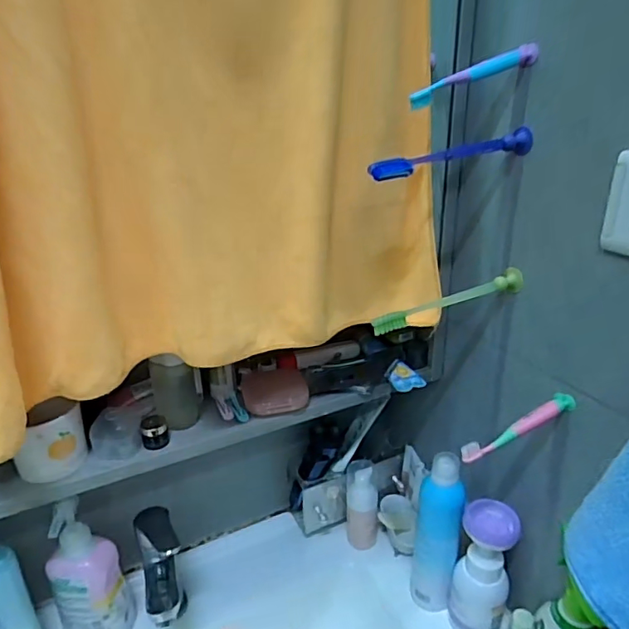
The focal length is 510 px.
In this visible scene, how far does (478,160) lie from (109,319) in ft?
1.424

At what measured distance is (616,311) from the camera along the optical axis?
1.533 feet

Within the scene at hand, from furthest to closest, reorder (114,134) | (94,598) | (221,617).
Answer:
1. (221,617)
2. (94,598)
3. (114,134)

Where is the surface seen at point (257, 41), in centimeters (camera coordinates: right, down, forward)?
(-5.0, -23.9, 45.0)

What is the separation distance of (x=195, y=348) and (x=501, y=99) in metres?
0.408

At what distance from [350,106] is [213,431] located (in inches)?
15.22

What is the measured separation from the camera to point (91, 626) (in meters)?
0.657

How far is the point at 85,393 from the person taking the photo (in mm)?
457

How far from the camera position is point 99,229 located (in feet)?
1.431

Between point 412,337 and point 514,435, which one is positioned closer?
point 514,435

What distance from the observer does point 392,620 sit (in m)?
0.706

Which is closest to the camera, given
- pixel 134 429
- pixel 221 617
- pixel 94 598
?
pixel 134 429

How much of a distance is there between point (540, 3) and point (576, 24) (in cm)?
4.9

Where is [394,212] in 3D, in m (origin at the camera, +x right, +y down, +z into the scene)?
(0.088, -0.112, 0.565)

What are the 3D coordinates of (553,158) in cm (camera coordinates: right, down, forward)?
(23.4, -15.3, 50.5)

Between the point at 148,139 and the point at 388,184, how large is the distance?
25.1cm

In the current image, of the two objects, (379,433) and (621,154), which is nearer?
(621,154)

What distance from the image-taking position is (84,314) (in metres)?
0.437

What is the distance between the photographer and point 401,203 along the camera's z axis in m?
0.562

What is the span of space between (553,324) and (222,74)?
40.6cm

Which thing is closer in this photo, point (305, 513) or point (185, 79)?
point (185, 79)

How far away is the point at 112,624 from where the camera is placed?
661mm

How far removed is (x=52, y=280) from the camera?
1.382 feet
